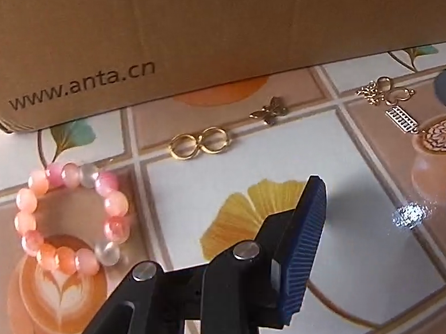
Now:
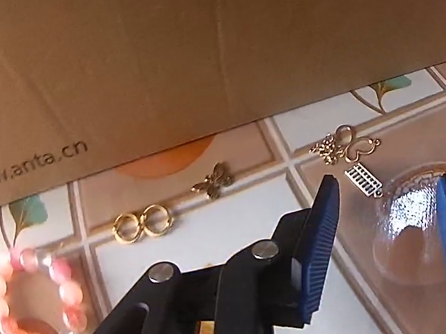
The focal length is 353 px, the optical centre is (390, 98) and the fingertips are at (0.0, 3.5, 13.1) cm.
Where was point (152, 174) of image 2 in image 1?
[209, 103]
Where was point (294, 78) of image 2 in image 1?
[348, 29]
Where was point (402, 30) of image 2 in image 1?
[437, 0]
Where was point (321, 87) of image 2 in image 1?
[367, 43]
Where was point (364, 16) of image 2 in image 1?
out of view
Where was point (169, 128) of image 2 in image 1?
[233, 63]
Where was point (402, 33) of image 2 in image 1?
[437, 3]
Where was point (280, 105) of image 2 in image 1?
[330, 55]
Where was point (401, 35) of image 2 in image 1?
[436, 5]
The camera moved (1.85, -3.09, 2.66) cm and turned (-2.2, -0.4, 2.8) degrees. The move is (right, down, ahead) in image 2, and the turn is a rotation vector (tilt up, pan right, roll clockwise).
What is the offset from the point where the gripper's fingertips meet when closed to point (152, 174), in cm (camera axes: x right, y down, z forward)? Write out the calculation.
Same point in image 1: (209, 103)
Lens distortion: too large to triangulate
Depth ≈ 11.9 cm
Right of the camera ≈ -9.8 cm
Down from the camera ≈ 3.1 cm
Offset = (right, down, depth) - fingertips = (-9.8, 3.1, 11.9) - (0.0, 3.5, 13.1) = (-9.8, -0.4, -1.2) cm
Between the fingers? no
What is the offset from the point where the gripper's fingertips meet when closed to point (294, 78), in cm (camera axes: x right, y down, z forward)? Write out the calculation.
Same point in image 1: (348, 29)
Lens distortion: small
Corrected for the turn = (348, 29) rotated by (2.2, 0.4, -2.8) degrees = (346, 17)
Disparity in y = 17 - 78 = -61 px
Pixels from centre = 17 - 98 = -81 px
Depth = (focal length * move down - pixels from centre * move ahead) / disparity = (353 * (-3.09) - (-81) * 2.66) / (-61) = (-1090.77 - (-215.46)) / (-61) = -875.31 / (-61) = 14.3 cm
Right of the camera = (x - centre x) * depth / focal length = (294 - 390) * 14.3 / 353 = -3.9 cm
Down from the camera = (y - centre y) * depth / focal length = (78 - 98) * 14.3 / 353 = -0.8 cm
Offset = (right, down, depth) - fingertips = (-3.9, -0.8, 14.3) - (0.0, 3.5, 13.1) = (-3.9, -4.3, 1.2) cm
Between the fingers? no
